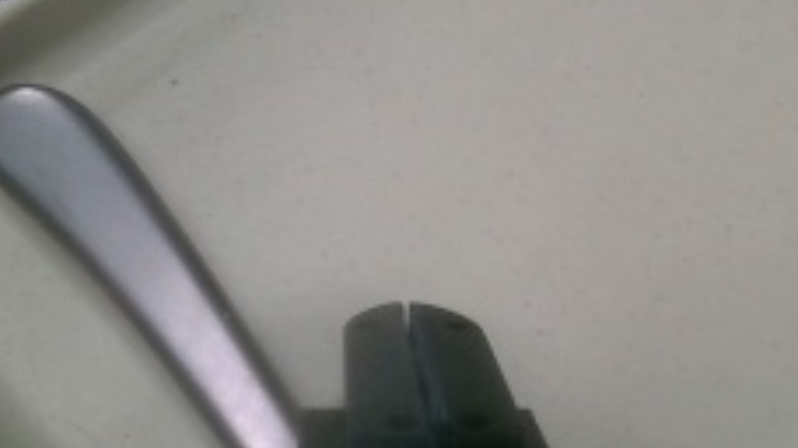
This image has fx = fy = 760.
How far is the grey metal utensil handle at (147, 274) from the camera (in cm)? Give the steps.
Physical span: about 1.4 cm
Opposite edges: (118, 300), (187, 240)
Apparent span = sqrt((187 - 118)^2 + (300 - 240)^2) = 91 px
Distance from the camera = focal length * physical span / apparent span = 760 * 1.4 / 91 = 11.7 cm
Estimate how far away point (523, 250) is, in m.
0.12
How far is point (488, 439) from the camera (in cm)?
7.6
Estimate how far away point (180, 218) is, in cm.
12.1
